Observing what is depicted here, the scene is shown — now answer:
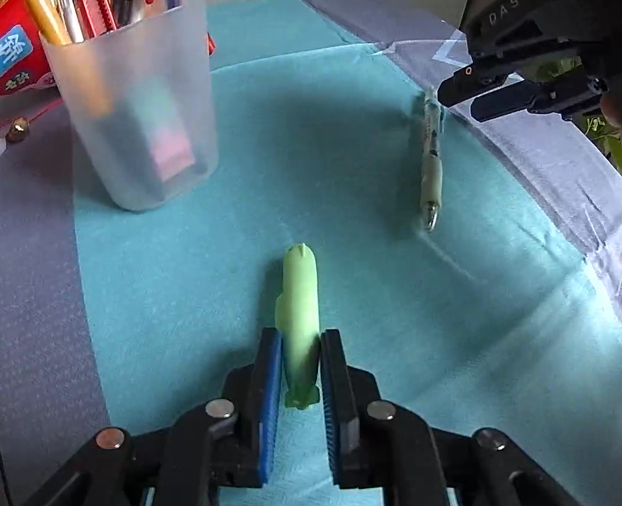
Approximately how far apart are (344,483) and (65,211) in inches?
7.25

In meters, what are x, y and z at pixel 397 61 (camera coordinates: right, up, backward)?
(0.073, 0.160, -0.265)

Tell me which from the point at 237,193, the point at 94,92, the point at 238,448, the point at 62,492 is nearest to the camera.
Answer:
the point at 62,492

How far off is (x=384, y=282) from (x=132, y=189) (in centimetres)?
12.3

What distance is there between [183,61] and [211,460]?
13.2 centimetres

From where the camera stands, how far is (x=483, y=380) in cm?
13.1

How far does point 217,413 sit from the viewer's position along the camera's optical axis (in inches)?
2.97

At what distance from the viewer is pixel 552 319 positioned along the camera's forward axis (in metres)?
0.147

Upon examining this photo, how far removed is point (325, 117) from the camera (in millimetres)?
213

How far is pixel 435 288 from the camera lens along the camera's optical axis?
15.4cm

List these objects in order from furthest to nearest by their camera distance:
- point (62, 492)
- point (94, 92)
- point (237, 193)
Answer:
point (237, 193)
point (94, 92)
point (62, 492)

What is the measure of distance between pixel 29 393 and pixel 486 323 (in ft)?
0.666

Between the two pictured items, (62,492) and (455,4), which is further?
(455,4)

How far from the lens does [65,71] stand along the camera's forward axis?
9.5 centimetres

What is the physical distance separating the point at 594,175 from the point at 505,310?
0.180 m

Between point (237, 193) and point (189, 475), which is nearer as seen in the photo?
point (189, 475)

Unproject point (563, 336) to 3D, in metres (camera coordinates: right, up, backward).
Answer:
(0.126, -0.041, -0.142)

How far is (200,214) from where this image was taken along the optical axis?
0.545 feet

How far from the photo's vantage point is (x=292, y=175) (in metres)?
0.185

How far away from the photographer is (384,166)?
19.4cm

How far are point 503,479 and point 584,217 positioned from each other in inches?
8.40

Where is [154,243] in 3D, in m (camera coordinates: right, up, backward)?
(-0.073, 0.005, -0.156)

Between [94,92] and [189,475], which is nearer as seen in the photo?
[189,475]
